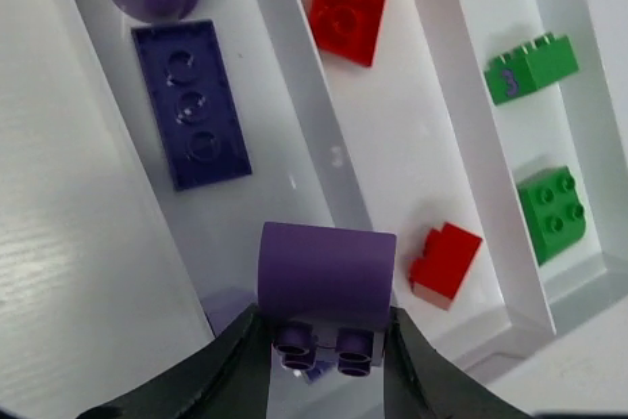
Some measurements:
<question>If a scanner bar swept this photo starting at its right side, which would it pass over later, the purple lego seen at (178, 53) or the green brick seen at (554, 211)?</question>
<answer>the purple lego</answer>
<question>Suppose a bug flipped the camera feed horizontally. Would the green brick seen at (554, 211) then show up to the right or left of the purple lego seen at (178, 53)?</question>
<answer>left</answer>
